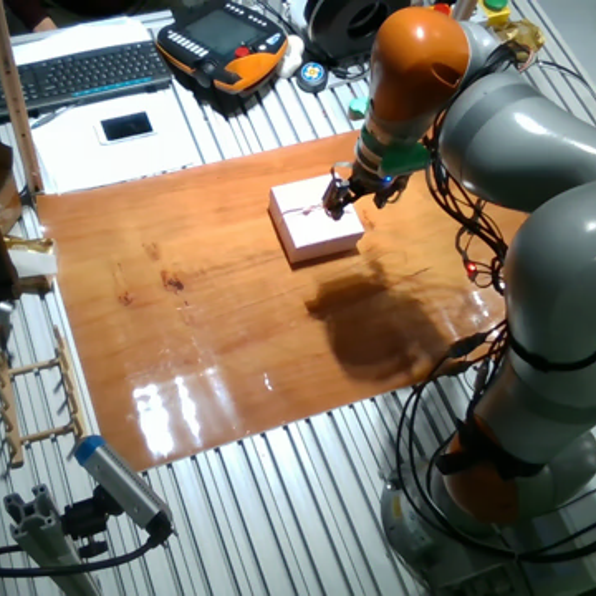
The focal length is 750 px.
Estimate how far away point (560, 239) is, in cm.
70.2
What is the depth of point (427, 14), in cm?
95.3
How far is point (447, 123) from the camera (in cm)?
88.1
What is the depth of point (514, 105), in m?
0.829
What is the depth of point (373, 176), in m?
1.193
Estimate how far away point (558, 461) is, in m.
0.899
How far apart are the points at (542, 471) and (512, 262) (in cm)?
30.4
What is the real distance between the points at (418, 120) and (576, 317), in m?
0.420
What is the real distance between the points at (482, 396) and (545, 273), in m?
0.278
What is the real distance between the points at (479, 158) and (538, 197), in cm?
7.8
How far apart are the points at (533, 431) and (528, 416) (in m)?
0.019
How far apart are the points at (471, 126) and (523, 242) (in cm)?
18.5
